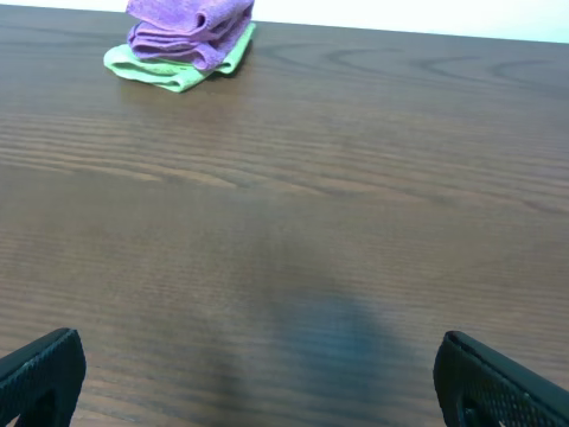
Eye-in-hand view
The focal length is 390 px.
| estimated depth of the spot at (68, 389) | 8.6 cm |
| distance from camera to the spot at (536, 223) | 32.2 cm |
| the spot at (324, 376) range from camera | 22.1 cm |
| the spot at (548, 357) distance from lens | 24.4 cm |
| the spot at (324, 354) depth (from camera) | 23.0 cm |
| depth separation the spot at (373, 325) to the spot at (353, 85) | 20.4 cm |
